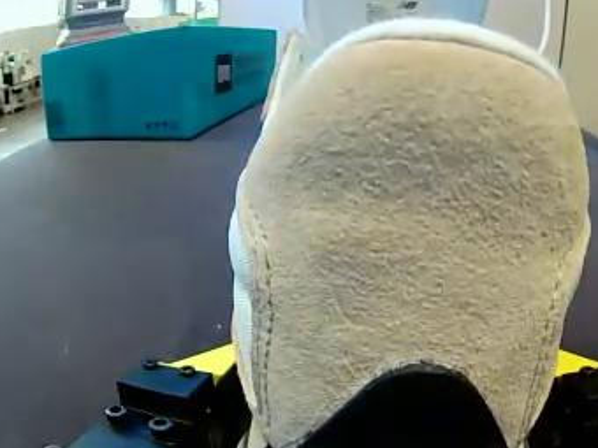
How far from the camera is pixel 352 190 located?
0.199 feet

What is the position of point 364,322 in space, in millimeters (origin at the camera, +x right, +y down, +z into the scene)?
(11, 17, 62)

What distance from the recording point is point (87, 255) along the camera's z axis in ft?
0.718

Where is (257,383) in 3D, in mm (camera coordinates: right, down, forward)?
(-10, 32, 71)

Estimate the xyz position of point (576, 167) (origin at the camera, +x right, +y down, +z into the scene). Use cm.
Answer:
(5.0, -1.0, 5.4)

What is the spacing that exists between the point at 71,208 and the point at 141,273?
142 millimetres

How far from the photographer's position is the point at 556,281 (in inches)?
2.21

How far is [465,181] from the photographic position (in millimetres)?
56

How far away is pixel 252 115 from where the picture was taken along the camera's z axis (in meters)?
0.573

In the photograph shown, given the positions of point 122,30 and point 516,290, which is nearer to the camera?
point 516,290

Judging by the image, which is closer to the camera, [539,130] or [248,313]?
[539,130]

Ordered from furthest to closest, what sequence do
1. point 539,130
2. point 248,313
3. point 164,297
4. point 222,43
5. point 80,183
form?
point 222,43 → point 80,183 → point 164,297 → point 248,313 → point 539,130

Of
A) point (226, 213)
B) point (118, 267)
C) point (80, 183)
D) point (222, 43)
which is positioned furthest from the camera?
point (222, 43)

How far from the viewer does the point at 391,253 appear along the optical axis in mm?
60

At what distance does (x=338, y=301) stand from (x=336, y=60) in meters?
0.041

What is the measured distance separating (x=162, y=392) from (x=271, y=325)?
0.031 meters

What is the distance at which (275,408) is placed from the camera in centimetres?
6.9

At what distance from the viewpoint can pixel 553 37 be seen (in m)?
1.548

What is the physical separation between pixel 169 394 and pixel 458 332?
60 mm

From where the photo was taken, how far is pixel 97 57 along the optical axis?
0.419 meters

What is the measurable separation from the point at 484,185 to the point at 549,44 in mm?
2271

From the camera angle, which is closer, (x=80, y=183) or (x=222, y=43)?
(x=80, y=183)
